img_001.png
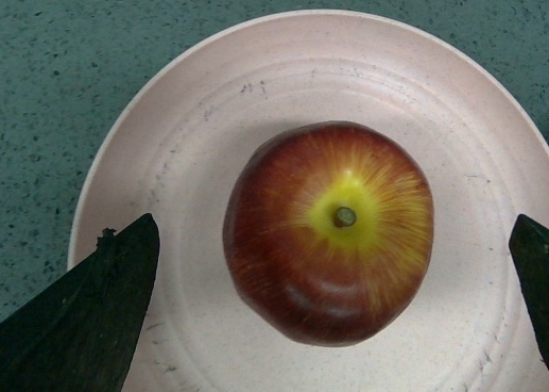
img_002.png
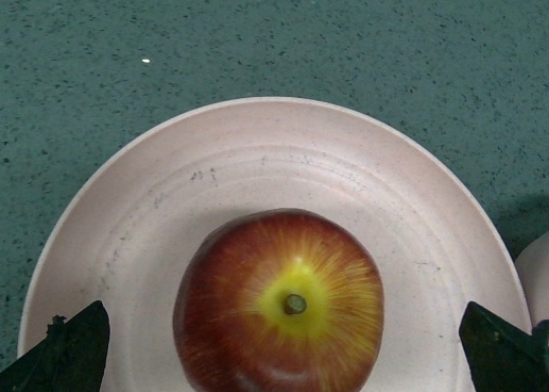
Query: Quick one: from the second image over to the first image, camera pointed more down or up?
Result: Down
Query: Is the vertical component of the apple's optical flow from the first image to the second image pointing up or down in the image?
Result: Down
